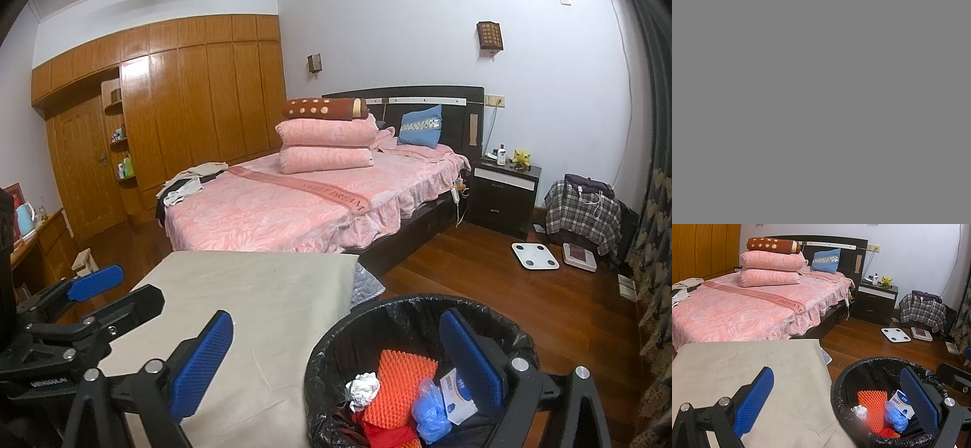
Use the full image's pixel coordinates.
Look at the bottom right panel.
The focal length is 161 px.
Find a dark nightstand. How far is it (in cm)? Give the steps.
Location: (875, 300)
Edges: (856, 298), (894, 307)
Apparent span = √((894 − 856)² + (307 − 298)²) = 39 px
Physical span ≈ 47.8 cm
Depth = focal length × physical span / apparent span = 161 × 47.8 / 39 = 197.3 cm
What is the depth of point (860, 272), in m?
2.121
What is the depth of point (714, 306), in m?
0.867
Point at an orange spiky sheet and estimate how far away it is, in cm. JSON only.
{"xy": [871, 399], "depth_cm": 45.3}
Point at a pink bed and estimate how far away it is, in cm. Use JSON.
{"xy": [745, 306], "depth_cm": 93.8}
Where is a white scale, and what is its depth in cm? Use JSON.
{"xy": [896, 334], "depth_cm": 177.8}
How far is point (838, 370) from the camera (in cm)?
118.9
